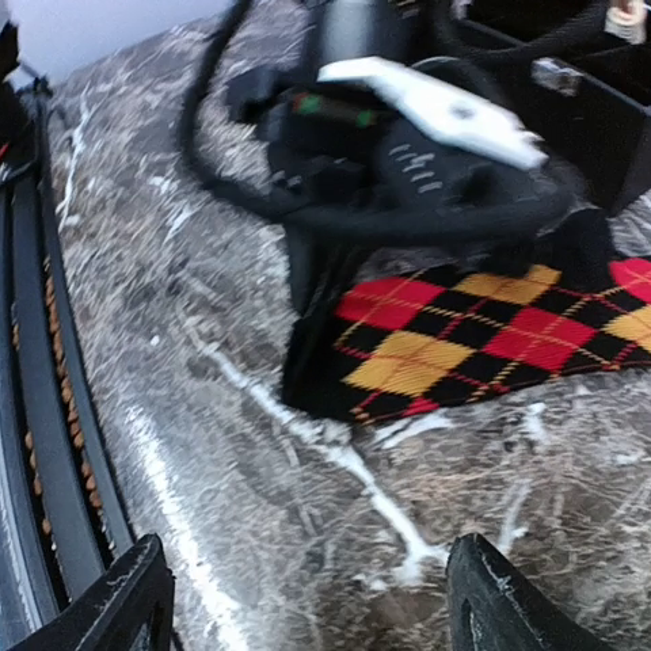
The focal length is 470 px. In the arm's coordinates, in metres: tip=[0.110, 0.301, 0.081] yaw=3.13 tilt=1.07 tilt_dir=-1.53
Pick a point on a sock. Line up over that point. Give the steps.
Sock: at (499, 332)
Spot straight below the gripper: (335, 584)
Error right in the image ≈ 0.080 m
Error up in the image ≈ 0.102 m
Image right, in the arm's axes = (cos(yaw), sin(yaw)) = (cos(3.13), sin(3.13)) = (-1.000, 0.012)
Image up, in the arm's axes = (-sin(yaw), cos(yaw)) = (-0.012, -1.000)
Move = error right * image right + error up * image up = 0.080 * (-1.000, 0.012) + 0.102 * (-0.012, -1.000) = (-0.081, -0.101) m
Target = tip + move = (0.110, 0.301) + (-0.081, -0.101) = (0.029, 0.200) m
Length of the move = sqrt((-0.081)^2 + (-0.101)^2) = 0.129 m
Lined up before the move (within 0.02 m)? 0.129 >= 0.02, so no
